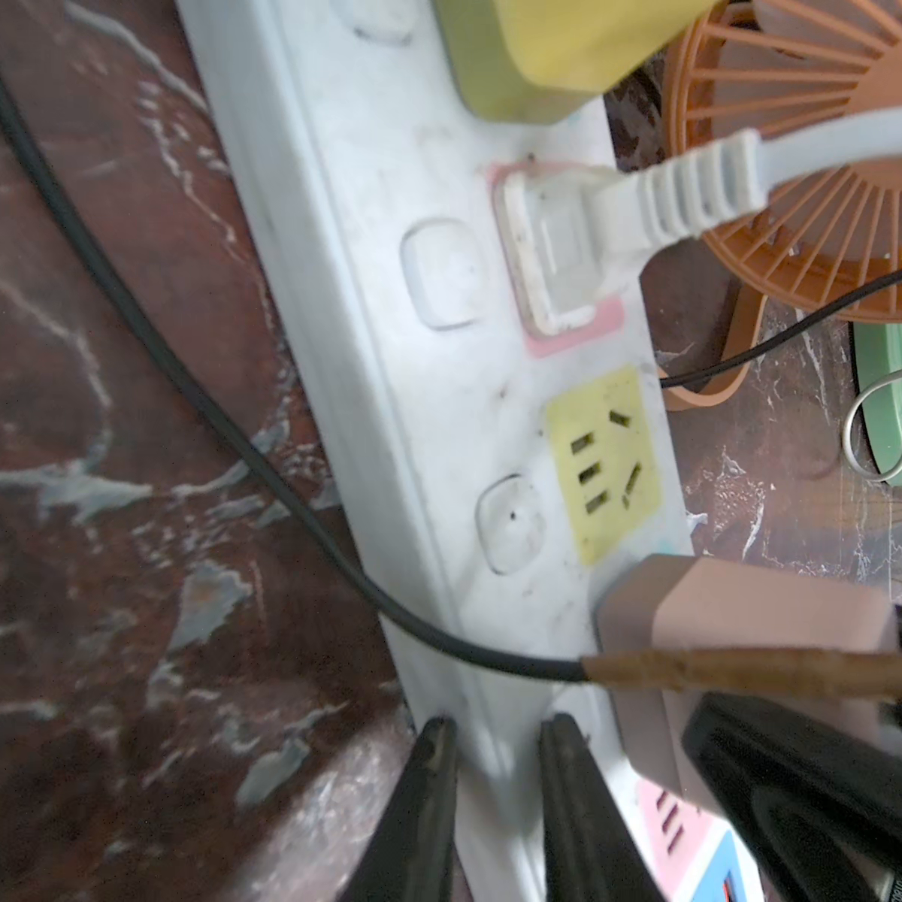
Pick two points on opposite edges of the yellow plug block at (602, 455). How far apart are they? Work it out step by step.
Real span ≈ 3.3 cm
Endpoints: (588, 383), (620, 540)
Span in pixels = √((620 - 588)² + (540 - 383)²) = 160 px
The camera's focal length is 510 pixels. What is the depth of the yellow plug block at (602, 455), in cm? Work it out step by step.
Depth = focal length × real span / span in pixels = 510 × 3.3 / 160 = 10.5 cm
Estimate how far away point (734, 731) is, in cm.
7.9
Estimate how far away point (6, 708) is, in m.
0.069
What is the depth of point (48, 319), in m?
0.074
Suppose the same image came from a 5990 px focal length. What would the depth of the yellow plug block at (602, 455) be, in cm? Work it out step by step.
Depth = focal length × real span / span in pixels = 5990 × 3.3 / 160 = 123.5 cm
